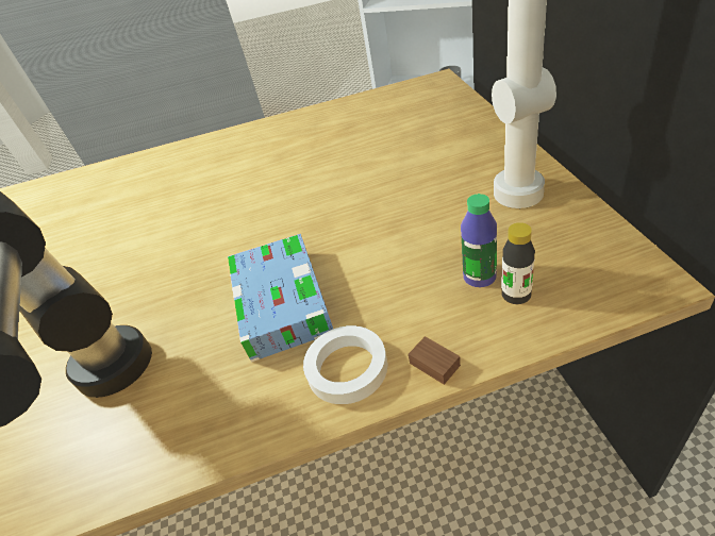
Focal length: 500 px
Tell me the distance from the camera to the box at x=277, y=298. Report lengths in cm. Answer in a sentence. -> Its depth is about 74.1 centimetres.
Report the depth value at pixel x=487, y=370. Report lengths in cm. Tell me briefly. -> About 63.8 centimetres.
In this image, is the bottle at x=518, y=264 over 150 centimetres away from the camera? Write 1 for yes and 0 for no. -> 0
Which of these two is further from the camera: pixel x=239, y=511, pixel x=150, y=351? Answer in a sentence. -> Pixel x=239, y=511, it's more distant.
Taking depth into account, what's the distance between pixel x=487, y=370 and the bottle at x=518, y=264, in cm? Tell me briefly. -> Approximately 14.7 centimetres.
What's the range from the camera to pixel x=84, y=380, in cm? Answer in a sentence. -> Its depth is about 71.0 centimetres.
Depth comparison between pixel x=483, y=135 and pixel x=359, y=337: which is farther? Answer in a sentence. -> Pixel x=483, y=135, it's more distant.
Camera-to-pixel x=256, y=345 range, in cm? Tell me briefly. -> 70.4 centimetres, roughly.
